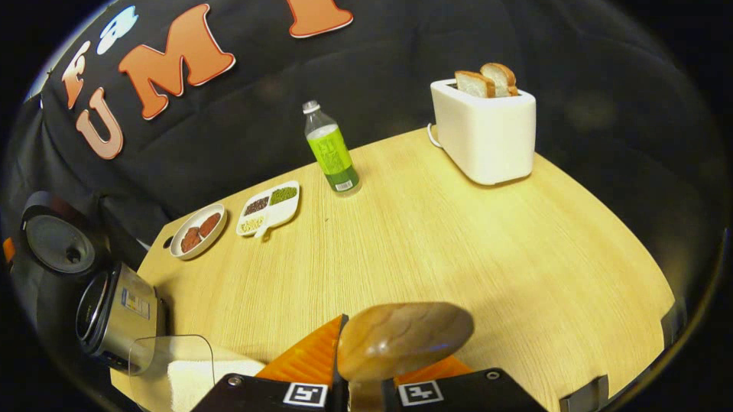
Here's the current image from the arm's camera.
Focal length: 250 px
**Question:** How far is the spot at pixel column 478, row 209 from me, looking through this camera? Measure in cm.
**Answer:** 34.1 centimetres

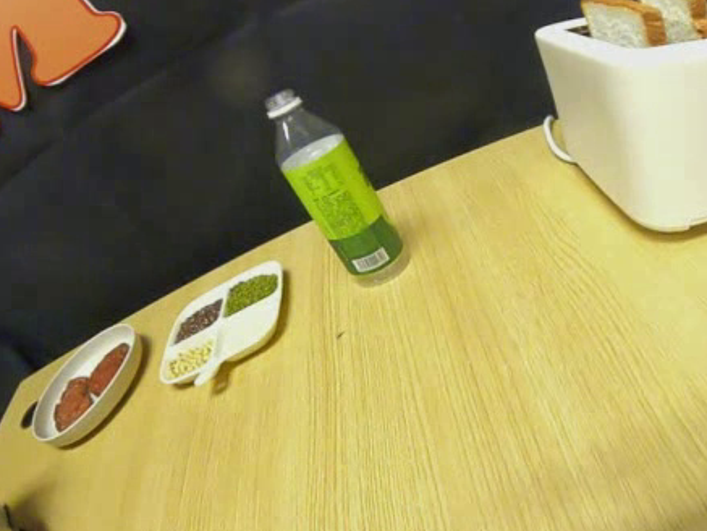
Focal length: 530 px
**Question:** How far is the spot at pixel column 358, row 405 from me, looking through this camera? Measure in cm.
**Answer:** 35.6 centimetres

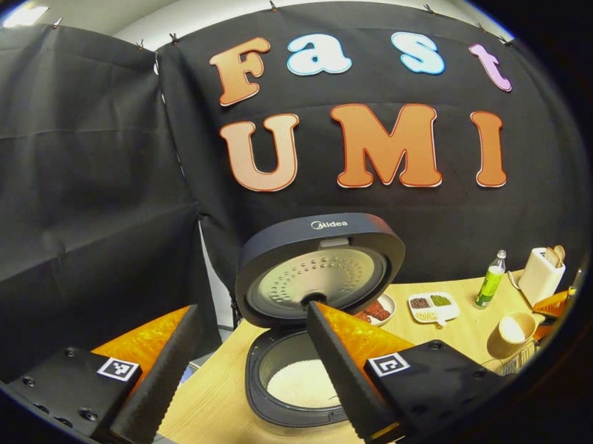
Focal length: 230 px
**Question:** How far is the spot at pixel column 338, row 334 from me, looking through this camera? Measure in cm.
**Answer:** 10.9 centimetres

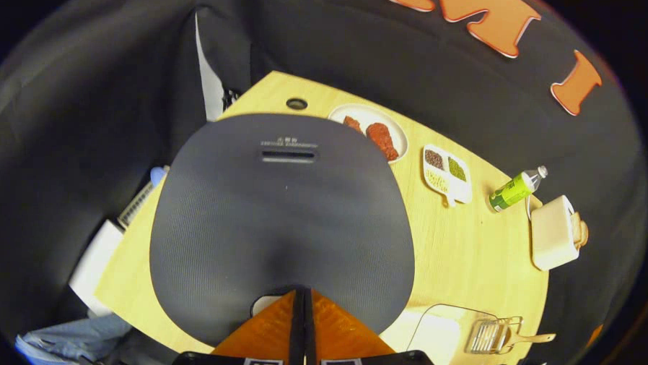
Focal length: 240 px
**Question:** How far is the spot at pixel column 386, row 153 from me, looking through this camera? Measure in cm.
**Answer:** 50.9 centimetres

